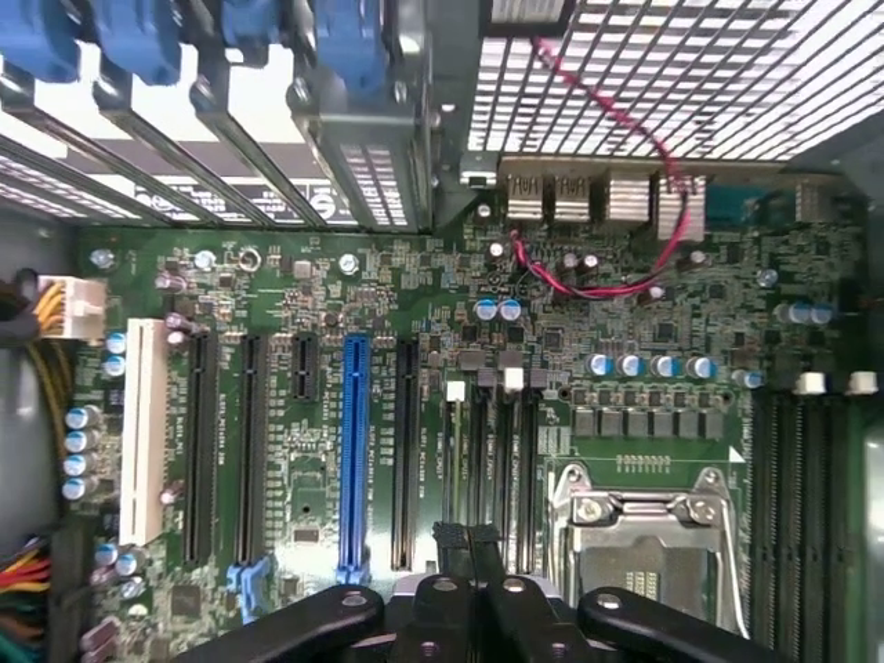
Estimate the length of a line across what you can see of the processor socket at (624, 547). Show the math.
Real size ≈ 7.2 cm
Edges: (553, 545), (735, 551)
Apparent size = √((735 − 553)² + (551 − 545)²) = 182 px
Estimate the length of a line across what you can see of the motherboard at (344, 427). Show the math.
Real size ≈ 27.1 cm
Edges: (78, 439), (757, 409)
Apparent size = √((757 − 78)² + (439 − 409)²) = 680 px
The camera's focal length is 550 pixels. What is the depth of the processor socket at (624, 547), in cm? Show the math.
Depth = focal length × real size / apparent size = 550 × 7.2 / 182 = 21.8 cm
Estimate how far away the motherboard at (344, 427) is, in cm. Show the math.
Depth = focal length × real size / apparent size = 550 × 27.1 / 680 = 21.9 cm
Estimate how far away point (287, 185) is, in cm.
16.4
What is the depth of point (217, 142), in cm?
13.2
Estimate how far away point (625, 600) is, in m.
0.093
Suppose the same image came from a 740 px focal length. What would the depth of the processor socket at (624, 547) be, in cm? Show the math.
Depth = focal length × real size / apparent size = 740 × 7.2 / 182 = 29.3 cm
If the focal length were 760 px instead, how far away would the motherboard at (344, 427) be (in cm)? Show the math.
Depth = focal length × real size / apparent size = 760 × 27.1 / 680 = 30.3 cm
